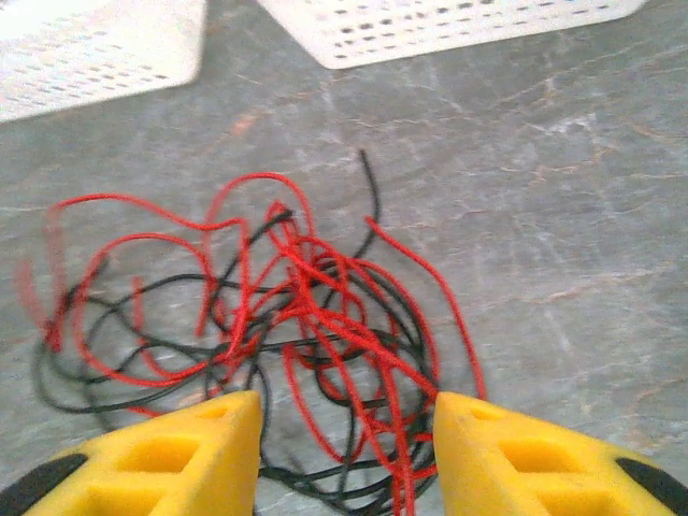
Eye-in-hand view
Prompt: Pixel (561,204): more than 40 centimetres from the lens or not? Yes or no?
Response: no

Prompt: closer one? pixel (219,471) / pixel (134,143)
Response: pixel (219,471)

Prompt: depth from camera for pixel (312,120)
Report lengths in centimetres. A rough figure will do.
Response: about 28 centimetres

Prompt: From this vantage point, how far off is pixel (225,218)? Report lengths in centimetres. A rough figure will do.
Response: about 27 centimetres

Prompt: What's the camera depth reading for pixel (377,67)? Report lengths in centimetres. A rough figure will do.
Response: about 28 centimetres

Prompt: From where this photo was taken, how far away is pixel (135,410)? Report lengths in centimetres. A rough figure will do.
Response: about 24 centimetres

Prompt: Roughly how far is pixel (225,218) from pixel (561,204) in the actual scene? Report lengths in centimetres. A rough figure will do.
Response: about 20 centimetres

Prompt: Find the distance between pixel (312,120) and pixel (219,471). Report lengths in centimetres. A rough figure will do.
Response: about 24 centimetres

